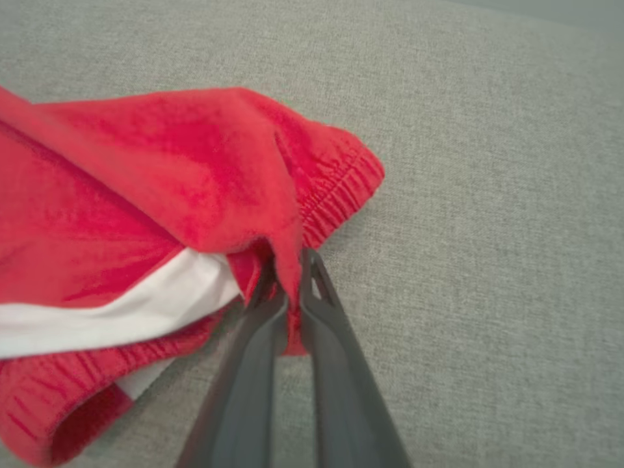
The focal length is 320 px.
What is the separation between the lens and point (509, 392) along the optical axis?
0.124 m

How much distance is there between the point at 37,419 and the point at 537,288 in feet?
0.587

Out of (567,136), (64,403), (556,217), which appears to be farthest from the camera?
(567,136)

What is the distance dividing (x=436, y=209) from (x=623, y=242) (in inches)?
3.52

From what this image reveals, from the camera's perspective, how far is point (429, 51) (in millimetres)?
200

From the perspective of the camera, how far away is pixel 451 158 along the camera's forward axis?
16.4 cm

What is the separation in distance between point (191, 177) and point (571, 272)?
163 mm

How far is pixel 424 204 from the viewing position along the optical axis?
0.495 ft

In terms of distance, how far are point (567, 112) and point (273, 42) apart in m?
0.173

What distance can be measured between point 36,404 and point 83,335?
0.76 inches

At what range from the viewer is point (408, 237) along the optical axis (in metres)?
0.143

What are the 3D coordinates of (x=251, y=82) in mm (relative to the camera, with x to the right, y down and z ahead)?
(-33, -83, 172)

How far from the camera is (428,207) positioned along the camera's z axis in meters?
0.150

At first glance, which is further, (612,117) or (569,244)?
(612,117)

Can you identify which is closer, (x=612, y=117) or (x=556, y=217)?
(x=556, y=217)

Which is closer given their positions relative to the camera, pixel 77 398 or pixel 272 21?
pixel 77 398

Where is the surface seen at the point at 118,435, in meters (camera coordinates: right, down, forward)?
(-0.067, 0.070, 0.103)

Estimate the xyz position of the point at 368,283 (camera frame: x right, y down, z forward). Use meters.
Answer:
(0.023, 0.020, 0.133)

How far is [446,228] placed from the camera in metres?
0.147

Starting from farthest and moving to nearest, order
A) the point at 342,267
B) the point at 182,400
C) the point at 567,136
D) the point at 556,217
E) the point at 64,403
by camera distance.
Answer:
the point at 567,136
the point at 556,217
the point at 342,267
the point at 182,400
the point at 64,403

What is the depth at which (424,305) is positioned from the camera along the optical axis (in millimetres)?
132

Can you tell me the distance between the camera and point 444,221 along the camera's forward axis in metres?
0.149

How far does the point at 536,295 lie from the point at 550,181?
0.063 metres
